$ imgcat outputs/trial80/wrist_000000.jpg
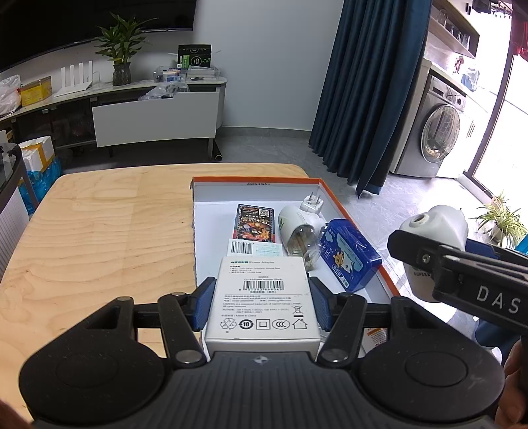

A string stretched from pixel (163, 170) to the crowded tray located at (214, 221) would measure 0.204m.
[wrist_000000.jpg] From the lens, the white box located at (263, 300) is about 0.112m away.
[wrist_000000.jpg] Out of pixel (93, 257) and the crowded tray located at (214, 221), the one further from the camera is the crowded tray located at (214, 221).
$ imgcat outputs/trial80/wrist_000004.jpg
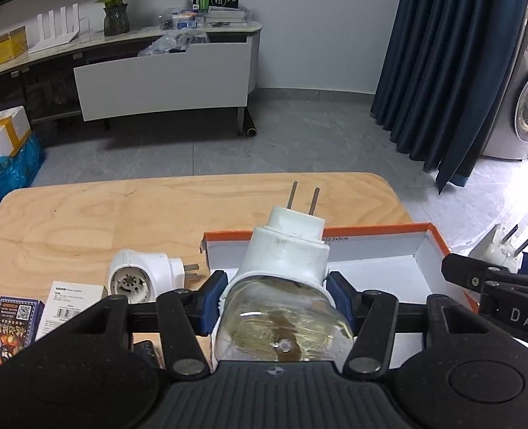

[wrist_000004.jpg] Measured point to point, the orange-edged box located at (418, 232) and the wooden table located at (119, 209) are 0.343m apart.
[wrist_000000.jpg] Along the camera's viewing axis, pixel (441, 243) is 0.110m out.
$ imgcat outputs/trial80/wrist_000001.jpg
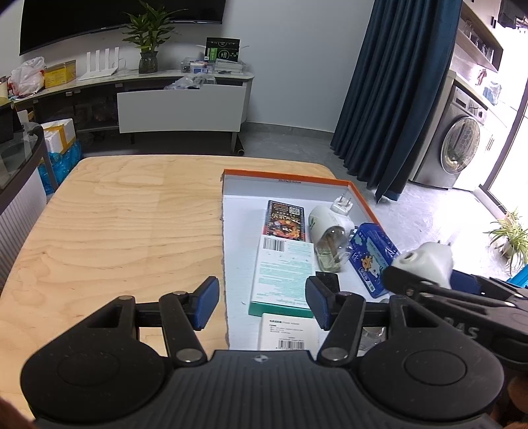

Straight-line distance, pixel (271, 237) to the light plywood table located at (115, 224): 0.233m.
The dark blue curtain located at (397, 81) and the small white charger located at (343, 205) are 1.109m apart.
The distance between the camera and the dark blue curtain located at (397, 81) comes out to 0.990m.
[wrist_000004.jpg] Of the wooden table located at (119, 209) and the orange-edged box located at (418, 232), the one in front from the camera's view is the orange-edged box.
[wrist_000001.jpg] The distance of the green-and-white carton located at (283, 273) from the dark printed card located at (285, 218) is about 0.110m.
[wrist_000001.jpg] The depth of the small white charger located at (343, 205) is 0.374m.
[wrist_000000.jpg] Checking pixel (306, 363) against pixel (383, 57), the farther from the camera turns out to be pixel (383, 57).
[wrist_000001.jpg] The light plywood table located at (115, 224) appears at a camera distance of 0.322m.
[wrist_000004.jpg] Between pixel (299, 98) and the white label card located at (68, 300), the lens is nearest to the white label card located at (68, 300).
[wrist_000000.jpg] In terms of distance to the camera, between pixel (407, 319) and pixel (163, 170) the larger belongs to pixel (163, 170).
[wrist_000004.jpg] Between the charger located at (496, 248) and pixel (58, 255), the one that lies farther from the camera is pixel (58, 255).
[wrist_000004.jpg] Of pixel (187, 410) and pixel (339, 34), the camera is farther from pixel (339, 34).
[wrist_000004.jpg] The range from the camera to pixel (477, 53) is 0.754m.
